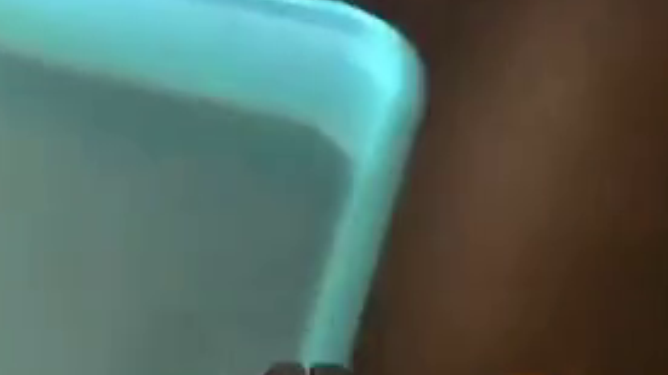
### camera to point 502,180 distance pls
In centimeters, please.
25.3 cm

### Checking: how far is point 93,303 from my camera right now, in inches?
9.4 in

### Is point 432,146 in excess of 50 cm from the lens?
Nope

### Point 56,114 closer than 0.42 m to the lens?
Yep

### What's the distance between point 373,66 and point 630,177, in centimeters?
9.2 cm

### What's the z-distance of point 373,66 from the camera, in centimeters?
21.9 cm

